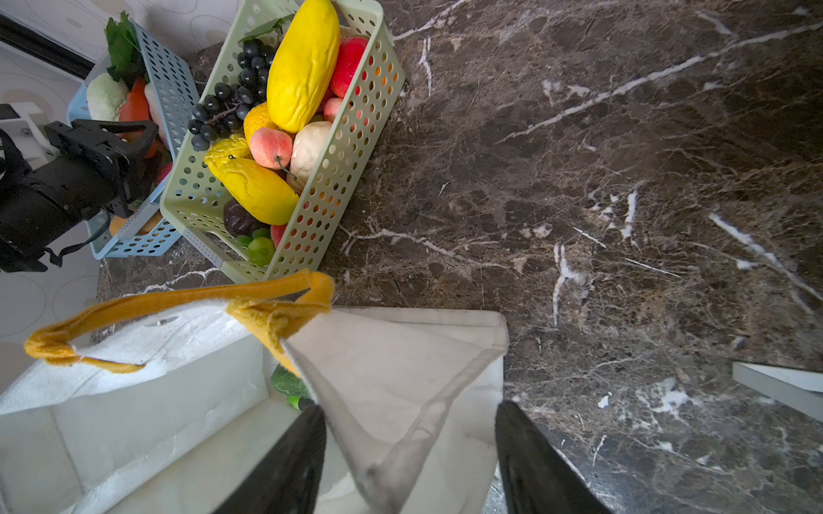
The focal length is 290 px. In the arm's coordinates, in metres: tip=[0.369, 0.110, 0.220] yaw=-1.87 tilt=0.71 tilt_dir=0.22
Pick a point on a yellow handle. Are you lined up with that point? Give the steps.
Yellow handle: at (272, 320)
Where the gripper would land if it went straight down: (486, 339)
Error right in the image ≈ -0.062 m
Error up in the image ≈ 0.028 m
Image right, in the arm's axes = (cos(yaw), sin(yaw)) = (cos(-1.87), sin(-1.87)) = (-0.295, -0.956)
Image up, in the arm's axes = (-sin(yaw), cos(yaw)) = (0.956, -0.295)
Move = error right · image right + error up · image up = -0.062 · (-0.295, -0.956) + 0.028 · (0.956, -0.295) = (0.045, 0.051) m
Target = tip + move = (0.369, 0.110) + (0.045, 0.051) = (0.414, 0.161) m
Length of the move = √(0.045² + 0.051²) = 0.068 m
Lined up (within 0.02 m)? 0.068 ≥ 0.02, so no
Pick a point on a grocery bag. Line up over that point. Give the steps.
Grocery bag: at (152, 395)
Where the gripper would land if it went straight down: (486, 339)
Error right in the image ≈ -0.256 m
Error up in the image ≈ -0.039 m
Image right, in the arm's axes = (cos(yaw), sin(yaw)) = (cos(-1.87), sin(-1.87)) = (-0.295, -0.956)
Image up, in the arm's axes = (-sin(yaw), cos(yaw)) = (0.956, -0.295)
Move = error right · image right + error up · image up = -0.256 · (-0.295, -0.956) + (-0.039) · (0.956, -0.295) = (0.038, 0.256) m
Target = tip + move = (0.369, 0.110) + (0.038, 0.256) = (0.407, 0.366) m
Length of the move = √(0.038² + 0.256²) = 0.259 m
Already lined up (within 0.02 m)? 0.259 ≥ 0.02, so no
